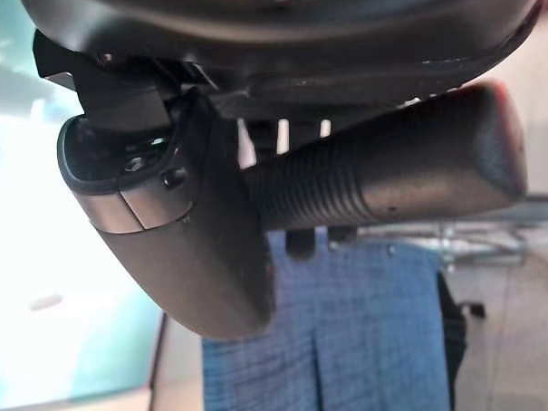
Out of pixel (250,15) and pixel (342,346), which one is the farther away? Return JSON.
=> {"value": "pixel (342,346)"}
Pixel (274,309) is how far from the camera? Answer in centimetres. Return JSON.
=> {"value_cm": 10}
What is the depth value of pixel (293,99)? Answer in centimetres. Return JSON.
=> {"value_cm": 6}
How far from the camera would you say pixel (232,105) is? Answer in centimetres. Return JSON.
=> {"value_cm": 8}
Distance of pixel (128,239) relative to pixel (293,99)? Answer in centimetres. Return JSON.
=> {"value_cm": 5}
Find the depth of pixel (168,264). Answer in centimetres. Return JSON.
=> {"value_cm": 7}
